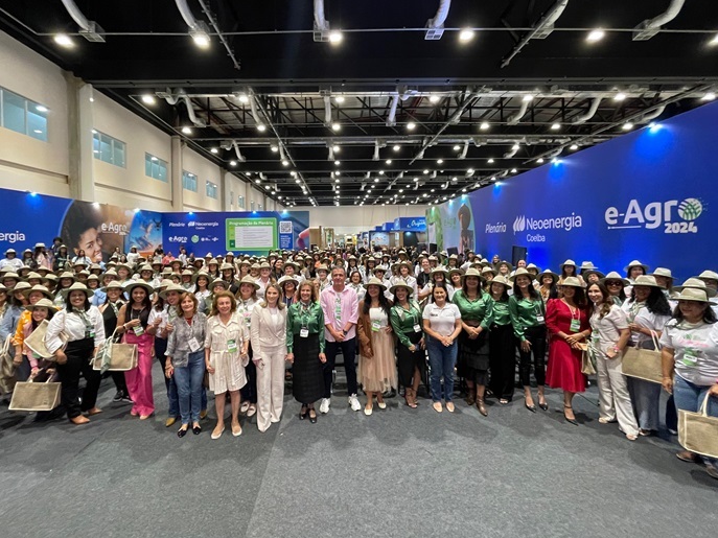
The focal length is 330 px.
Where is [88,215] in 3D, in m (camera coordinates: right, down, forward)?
(-7.98, -1.57, 9.41)

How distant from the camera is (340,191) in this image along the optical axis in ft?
92.2

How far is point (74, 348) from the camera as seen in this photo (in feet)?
12.0

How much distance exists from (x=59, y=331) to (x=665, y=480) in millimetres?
5997

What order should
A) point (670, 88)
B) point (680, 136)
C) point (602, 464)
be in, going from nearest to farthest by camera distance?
point (602, 464)
point (680, 136)
point (670, 88)

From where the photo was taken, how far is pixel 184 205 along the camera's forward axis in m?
15.9

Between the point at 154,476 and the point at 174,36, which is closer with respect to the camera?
the point at 154,476

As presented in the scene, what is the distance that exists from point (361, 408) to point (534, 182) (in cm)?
769

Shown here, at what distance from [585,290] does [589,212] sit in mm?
3745

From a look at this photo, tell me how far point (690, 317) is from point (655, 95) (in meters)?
12.0

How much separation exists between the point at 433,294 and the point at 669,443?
8.82 feet

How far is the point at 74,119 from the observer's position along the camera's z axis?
926 centimetres

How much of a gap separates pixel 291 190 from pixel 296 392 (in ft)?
87.8

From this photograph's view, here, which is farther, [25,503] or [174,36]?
[174,36]

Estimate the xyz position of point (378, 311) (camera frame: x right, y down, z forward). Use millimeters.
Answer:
(235, 523, 4056)

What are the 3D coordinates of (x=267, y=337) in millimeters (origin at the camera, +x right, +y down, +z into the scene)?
(-1037, 767, 3654)

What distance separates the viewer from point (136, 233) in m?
11.9

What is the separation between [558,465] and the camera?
3.05 metres

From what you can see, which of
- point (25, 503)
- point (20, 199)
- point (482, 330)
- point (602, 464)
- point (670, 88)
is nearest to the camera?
point (25, 503)

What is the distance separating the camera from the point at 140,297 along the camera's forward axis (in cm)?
385

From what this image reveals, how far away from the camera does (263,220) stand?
1395 cm

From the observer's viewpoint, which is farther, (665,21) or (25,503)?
(665,21)

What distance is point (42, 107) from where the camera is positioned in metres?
8.37
